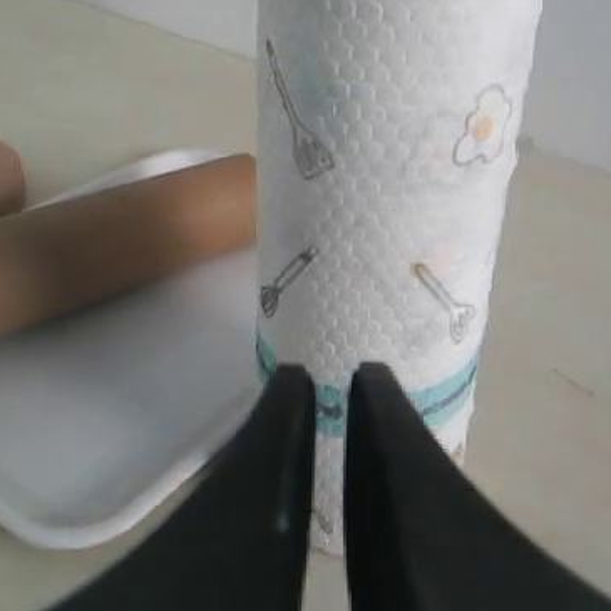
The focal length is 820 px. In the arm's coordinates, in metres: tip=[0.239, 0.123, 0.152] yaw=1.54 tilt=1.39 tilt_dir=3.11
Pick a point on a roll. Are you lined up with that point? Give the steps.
Roll: at (402, 119)
Spot straight below the gripper: below the picture
Offset right in the picture ~ 0.017 m
Offset up in the picture ~ 0.111 m
Picture right, in the arm's axes = (cos(yaw), sin(yaw)) = (cos(1.54), sin(1.54)) = (0.031, 1.000)
Picture up, in the arm's axes = (-sin(yaw), cos(yaw)) = (-1.000, 0.031)
Move = offset right * picture right + offset up * picture up = 0.017 * (0.031, 1.000) + 0.111 * (-1.000, 0.031) = (-0.110, 0.020) m
Target = tip + move = (0.239, 0.123) + (-0.110, 0.020) = (0.129, 0.143) m
Length of the move = sqrt((-0.110)**2 + 0.020**2) = 0.112 m
Lined up (within 0.02 m)? 0.112 >= 0.02, so no
